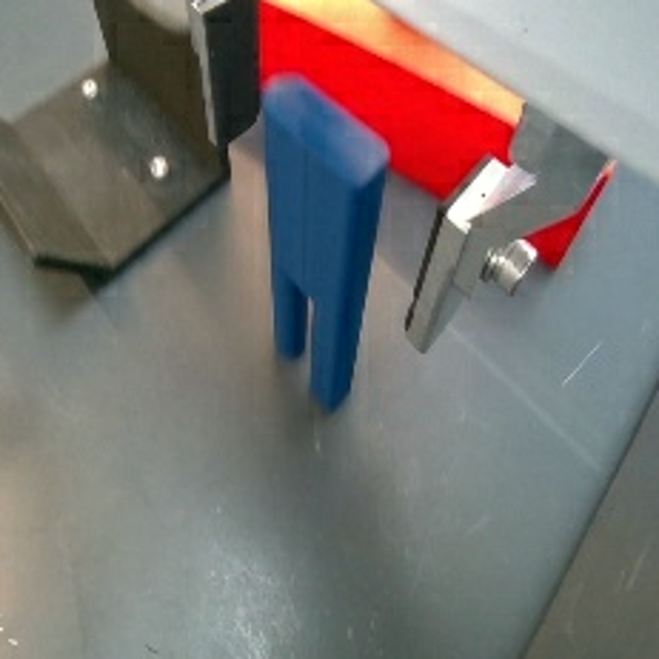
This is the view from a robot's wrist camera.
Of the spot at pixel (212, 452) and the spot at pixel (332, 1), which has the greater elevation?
The spot at pixel (332, 1)
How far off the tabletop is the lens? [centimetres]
17.9cm
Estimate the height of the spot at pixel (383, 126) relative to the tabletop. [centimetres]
2.0cm
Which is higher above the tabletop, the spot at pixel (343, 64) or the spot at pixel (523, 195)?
The spot at pixel (523, 195)
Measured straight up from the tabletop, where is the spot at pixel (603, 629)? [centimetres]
2.0cm
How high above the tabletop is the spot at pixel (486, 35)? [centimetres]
14.0cm
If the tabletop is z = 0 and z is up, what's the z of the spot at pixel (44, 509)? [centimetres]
0.0cm
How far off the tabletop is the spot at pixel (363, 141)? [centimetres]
10.1cm
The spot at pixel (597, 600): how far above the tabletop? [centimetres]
1.7cm
